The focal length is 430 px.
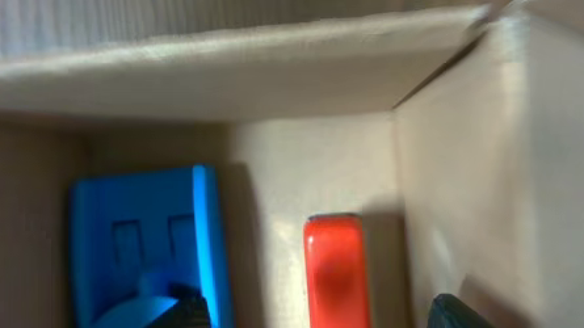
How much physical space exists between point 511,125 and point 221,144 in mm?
125

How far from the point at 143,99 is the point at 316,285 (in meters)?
0.08

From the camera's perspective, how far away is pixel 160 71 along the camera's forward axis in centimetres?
9.1

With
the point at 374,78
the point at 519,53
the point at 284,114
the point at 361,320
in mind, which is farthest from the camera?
the point at 284,114

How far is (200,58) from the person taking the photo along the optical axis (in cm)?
8.3

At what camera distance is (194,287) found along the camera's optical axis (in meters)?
0.16

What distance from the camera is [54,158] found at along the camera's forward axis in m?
0.16

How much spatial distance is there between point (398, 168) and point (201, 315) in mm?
112

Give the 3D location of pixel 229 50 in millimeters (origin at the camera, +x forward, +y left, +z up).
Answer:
(80, 11, 21)

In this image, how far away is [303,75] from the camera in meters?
0.10

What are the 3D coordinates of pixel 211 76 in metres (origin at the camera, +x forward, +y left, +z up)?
(0.097, 0.018, 0.020)

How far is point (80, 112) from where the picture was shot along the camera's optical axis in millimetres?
129

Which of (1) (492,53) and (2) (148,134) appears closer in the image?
(1) (492,53)

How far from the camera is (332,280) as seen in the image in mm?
141

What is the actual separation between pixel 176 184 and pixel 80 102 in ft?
0.19

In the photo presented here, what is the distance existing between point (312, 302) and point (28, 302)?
0.09 m

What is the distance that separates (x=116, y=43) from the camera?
18.7 centimetres

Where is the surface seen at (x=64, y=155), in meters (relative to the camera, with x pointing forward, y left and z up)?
(0.170, 0.088, 0.003)

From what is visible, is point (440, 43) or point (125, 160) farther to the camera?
point (125, 160)

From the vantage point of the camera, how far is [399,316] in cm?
17.8

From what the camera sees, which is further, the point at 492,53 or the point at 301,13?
the point at 301,13

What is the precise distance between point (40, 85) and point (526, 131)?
10.3cm

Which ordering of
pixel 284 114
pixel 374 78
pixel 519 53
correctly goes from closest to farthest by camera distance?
pixel 519 53, pixel 374 78, pixel 284 114
